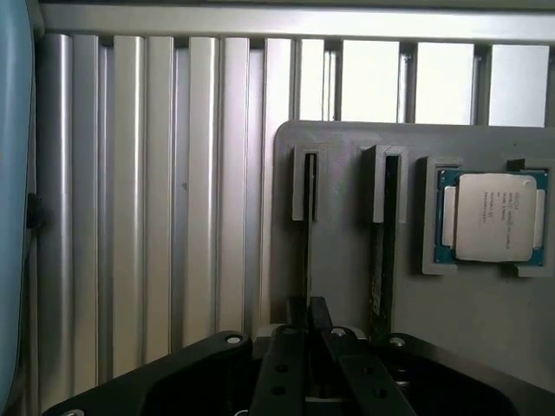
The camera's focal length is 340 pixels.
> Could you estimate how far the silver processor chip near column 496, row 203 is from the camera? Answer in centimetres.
16.2 centimetres
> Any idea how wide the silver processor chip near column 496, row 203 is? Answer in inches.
1.5 inches
